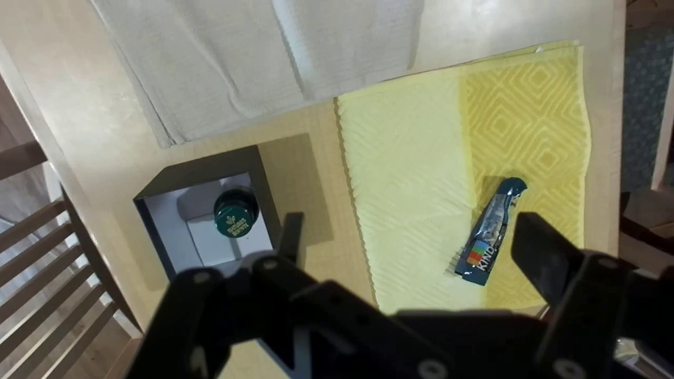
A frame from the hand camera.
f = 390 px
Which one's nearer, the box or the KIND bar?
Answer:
The box.
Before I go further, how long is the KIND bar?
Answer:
159 millimeters.
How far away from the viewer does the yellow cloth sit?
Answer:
530 millimeters.
